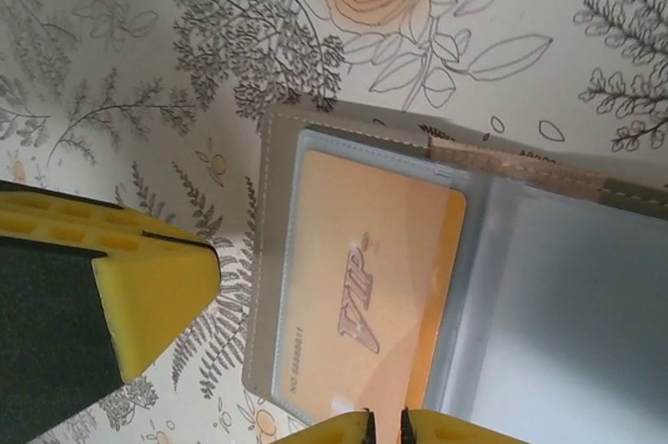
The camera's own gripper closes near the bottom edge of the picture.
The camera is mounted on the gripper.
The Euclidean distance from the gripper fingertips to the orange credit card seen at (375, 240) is 59mm.
